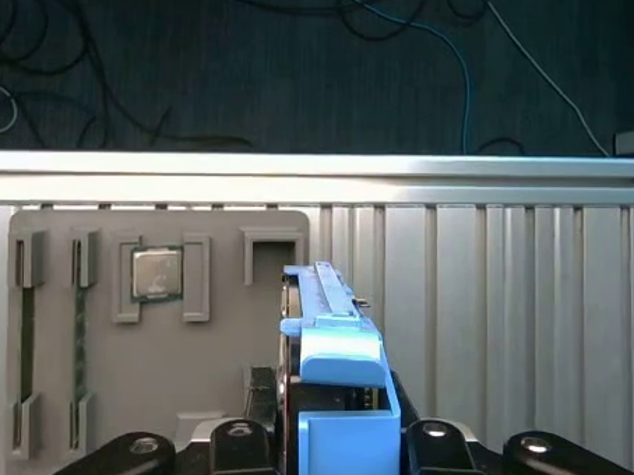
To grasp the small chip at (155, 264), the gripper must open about 3 cm.
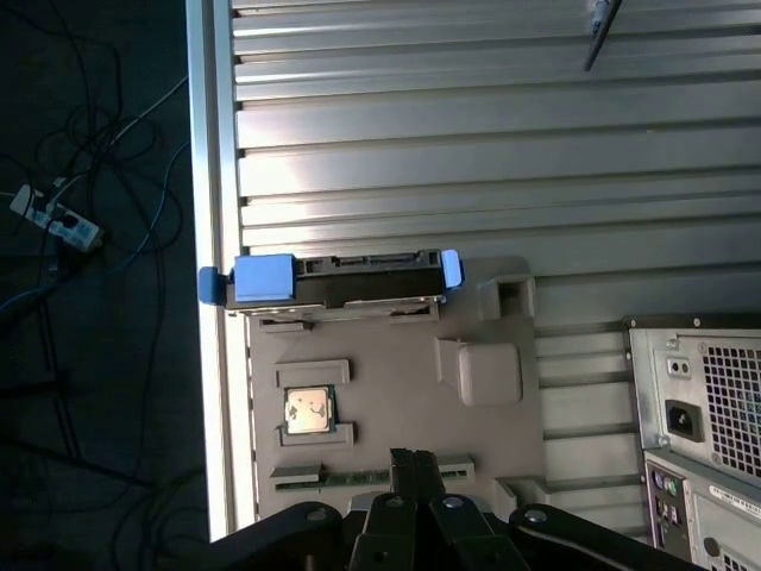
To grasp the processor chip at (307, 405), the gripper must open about 3 cm.
